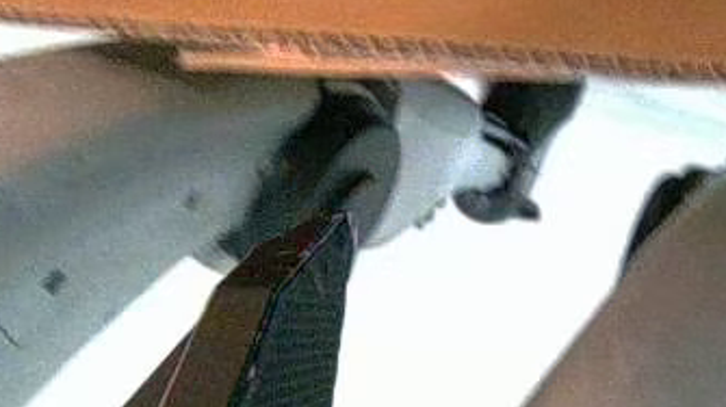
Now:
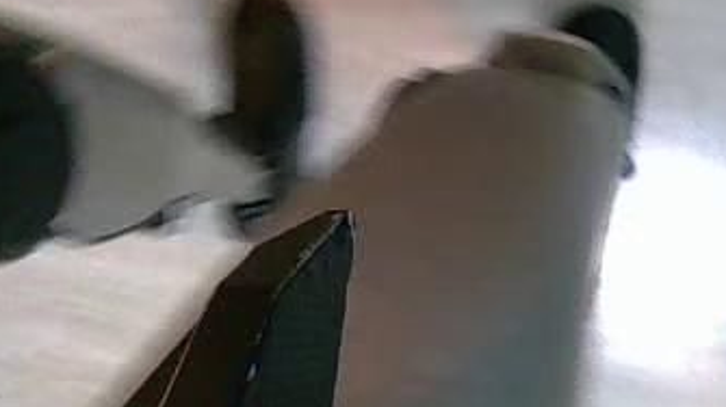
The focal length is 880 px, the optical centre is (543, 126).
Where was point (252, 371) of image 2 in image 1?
on the gripper
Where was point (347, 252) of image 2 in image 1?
on the gripper
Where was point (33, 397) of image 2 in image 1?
out of view
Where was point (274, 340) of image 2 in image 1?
on the gripper
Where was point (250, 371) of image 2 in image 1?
on the gripper
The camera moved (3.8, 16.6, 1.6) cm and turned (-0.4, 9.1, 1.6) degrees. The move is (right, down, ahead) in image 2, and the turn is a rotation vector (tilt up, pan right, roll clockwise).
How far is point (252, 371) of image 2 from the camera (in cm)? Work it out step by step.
In image 1: it moves with the camera, so can't triangulate
Estimated depth ≈ 7.8 cm
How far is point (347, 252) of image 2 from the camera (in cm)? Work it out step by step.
In image 1: it moves with the camera, so can't triangulate
Estimated depth ≈ 11.0 cm
